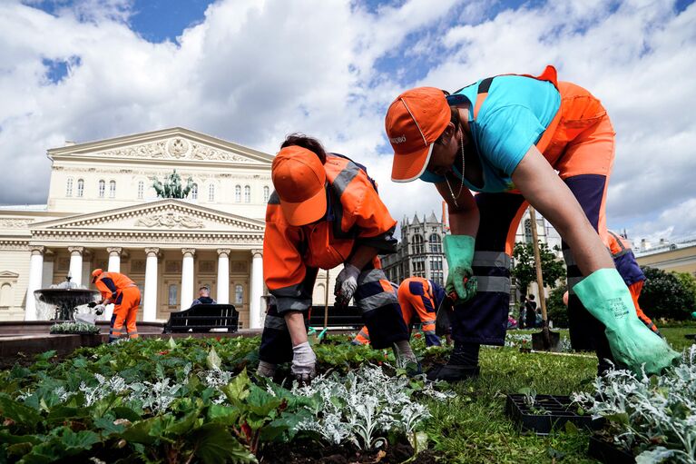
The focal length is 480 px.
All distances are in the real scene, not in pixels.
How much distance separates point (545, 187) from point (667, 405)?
0.94 m

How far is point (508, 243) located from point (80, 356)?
4403 millimetres

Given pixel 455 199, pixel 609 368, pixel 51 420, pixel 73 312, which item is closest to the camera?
pixel 51 420

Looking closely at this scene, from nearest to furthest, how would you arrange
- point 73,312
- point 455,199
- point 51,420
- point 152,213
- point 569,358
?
point 51,420
point 455,199
point 569,358
point 73,312
point 152,213

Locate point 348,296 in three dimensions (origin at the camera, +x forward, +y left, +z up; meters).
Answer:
(3.16, 0.00, -0.43)

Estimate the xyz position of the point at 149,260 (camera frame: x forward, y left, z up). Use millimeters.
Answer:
(46188, 19279, -2729)

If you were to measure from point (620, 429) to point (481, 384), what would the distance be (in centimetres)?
149

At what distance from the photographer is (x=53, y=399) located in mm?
1938

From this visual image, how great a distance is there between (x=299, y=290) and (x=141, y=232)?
4660cm

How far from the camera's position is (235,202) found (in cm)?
5784

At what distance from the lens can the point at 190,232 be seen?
46875mm

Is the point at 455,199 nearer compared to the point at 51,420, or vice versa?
the point at 51,420

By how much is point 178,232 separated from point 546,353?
147ft

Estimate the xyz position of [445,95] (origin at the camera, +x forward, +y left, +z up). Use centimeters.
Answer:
(259, -53, 74)

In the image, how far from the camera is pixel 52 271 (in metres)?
47.4

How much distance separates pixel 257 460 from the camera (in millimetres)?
1548

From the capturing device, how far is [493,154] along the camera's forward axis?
7.25 feet

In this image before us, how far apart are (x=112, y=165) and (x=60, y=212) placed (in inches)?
295

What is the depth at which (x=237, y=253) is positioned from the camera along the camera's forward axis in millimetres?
51344

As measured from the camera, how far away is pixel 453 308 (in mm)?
3281

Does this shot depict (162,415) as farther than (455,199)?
No

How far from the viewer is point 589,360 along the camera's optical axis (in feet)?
16.1

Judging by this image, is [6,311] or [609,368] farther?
[6,311]
